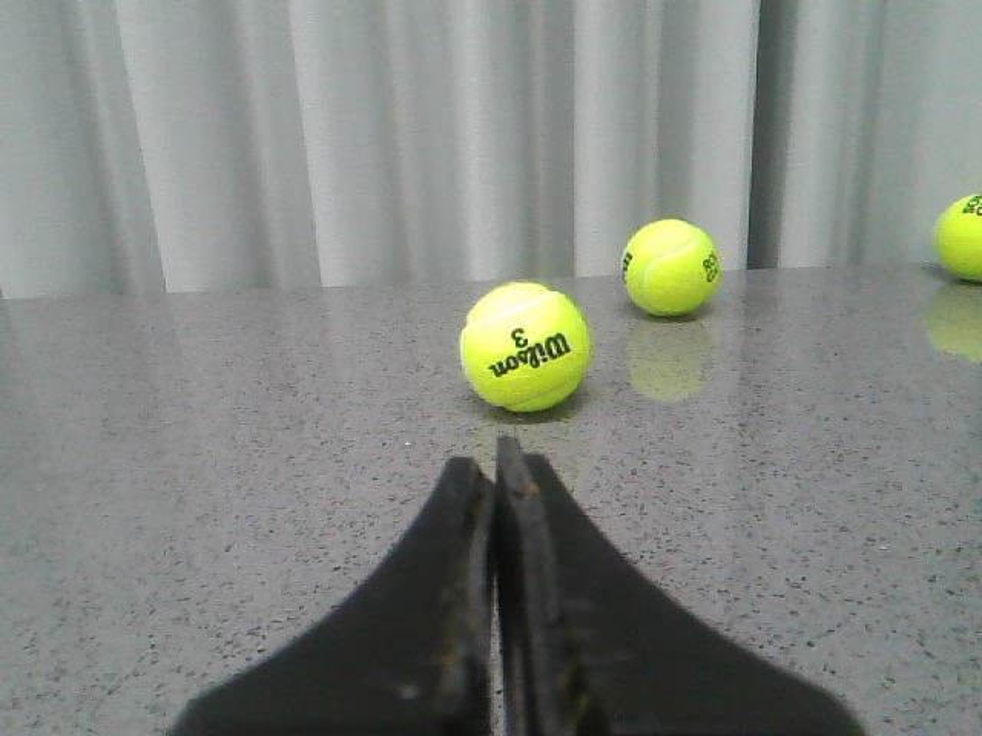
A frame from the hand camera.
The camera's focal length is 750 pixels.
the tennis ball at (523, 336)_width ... 6.6 centimeters
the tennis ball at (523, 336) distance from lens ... 36.6 centimeters
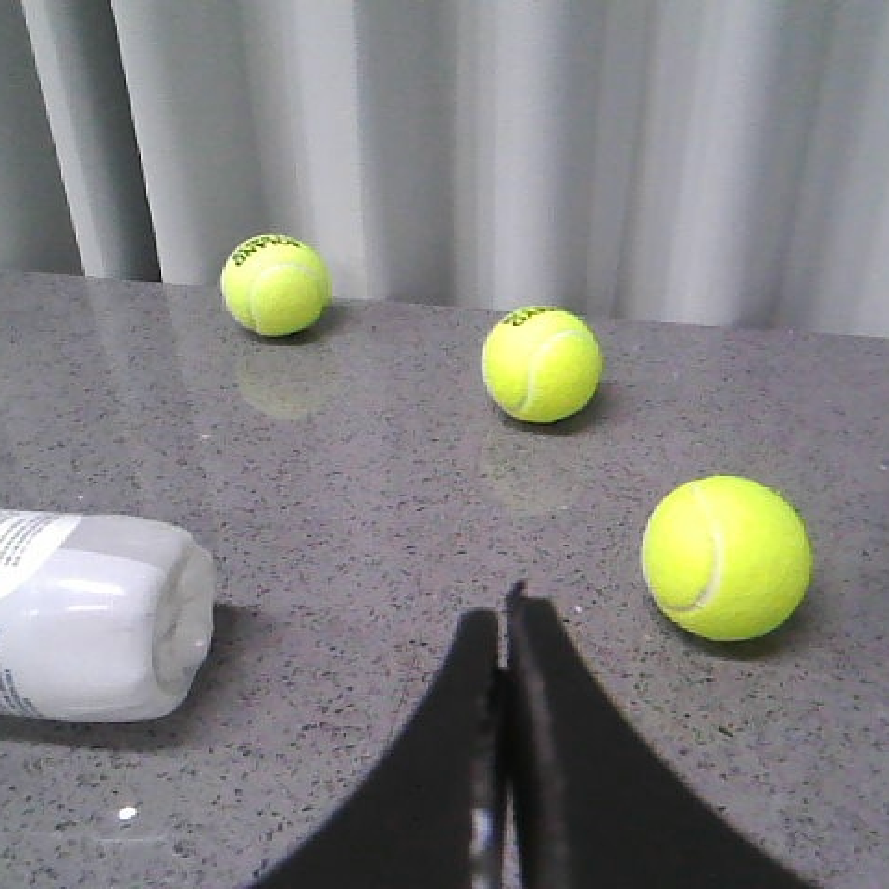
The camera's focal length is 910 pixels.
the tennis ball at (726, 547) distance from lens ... 35.3 centimeters
